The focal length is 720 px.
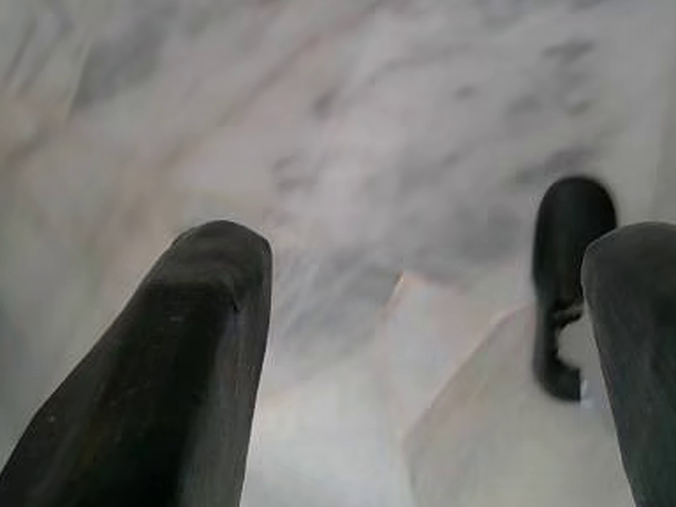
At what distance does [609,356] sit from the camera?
94mm

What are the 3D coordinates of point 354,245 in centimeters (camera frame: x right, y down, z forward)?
(1.5, -0.8, 65.2)

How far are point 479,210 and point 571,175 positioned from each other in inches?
3.33

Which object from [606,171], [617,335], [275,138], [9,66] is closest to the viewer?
[617,335]

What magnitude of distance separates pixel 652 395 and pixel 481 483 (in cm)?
61.1

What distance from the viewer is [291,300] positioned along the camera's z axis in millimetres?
671

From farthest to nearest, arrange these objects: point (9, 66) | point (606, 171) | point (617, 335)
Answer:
point (9, 66), point (606, 171), point (617, 335)

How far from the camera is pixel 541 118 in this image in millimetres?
604

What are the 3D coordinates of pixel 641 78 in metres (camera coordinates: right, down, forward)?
(0.258, -0.149, 0.583)

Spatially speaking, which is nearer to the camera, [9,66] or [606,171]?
[606,171]

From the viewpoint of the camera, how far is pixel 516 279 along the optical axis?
0.624 metres

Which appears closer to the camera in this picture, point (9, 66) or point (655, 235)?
point (655, 235)

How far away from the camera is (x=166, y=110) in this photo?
67.9cm

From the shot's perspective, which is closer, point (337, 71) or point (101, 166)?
point (337, 71)

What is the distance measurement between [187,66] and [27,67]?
175mm

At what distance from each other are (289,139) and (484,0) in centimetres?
21.4

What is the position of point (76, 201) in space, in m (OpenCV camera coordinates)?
(-0.260, -0.053, 0.722)

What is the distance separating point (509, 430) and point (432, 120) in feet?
0.937

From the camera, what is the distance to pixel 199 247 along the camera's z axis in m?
0.088

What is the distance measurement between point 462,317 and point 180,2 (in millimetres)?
391

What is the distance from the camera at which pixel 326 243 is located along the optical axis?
0.658 metres

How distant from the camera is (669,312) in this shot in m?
0.073

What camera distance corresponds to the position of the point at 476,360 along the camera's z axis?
639mm
